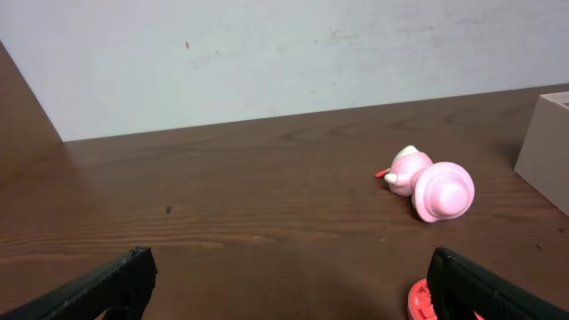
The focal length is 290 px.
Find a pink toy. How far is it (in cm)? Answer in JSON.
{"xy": [439, 185], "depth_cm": 29.3}
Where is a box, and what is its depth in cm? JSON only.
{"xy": [542, 165], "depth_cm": 32.1}
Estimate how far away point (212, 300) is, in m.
0.274
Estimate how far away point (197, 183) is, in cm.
44.8
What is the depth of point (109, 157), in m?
0.568
